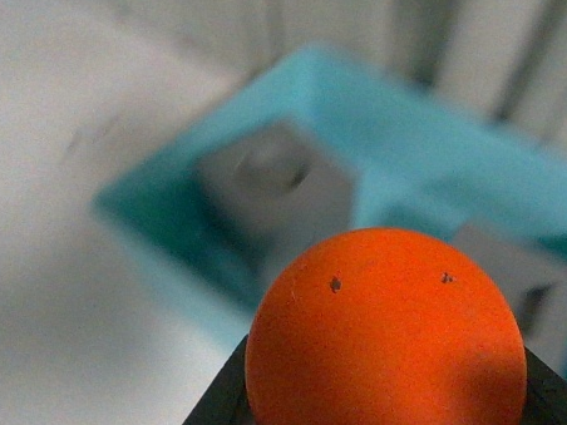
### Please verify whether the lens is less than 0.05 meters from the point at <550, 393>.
No

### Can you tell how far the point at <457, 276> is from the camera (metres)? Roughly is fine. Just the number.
0.08

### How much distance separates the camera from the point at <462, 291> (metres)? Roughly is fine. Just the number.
0.08

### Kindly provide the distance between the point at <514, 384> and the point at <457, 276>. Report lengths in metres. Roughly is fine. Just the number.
0.02

